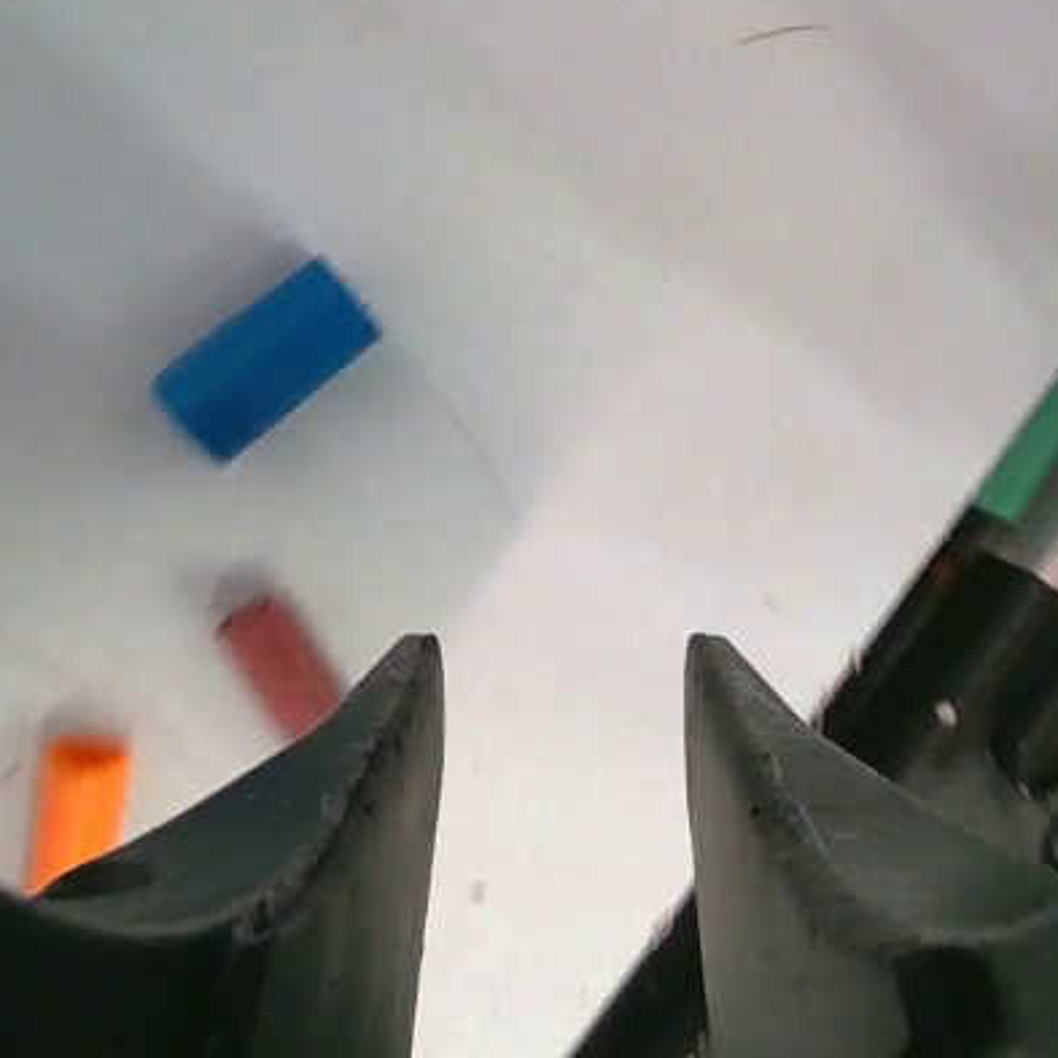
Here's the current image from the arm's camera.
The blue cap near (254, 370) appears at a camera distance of 163 mm.
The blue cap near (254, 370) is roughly 15 mm across.
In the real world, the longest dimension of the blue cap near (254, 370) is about 30 mm.
